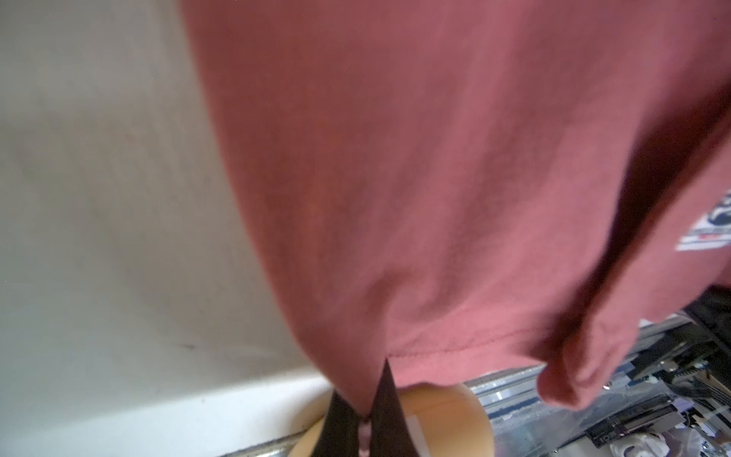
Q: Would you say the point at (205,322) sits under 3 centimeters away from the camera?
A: No.
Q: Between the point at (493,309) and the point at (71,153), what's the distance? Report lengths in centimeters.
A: 10 centimeters.
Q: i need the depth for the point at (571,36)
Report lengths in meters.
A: 0.04 meters.
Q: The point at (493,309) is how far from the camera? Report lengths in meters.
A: 0.08 meters.
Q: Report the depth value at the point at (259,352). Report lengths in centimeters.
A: 8 centimeters.
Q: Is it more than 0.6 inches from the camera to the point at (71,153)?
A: Yes.
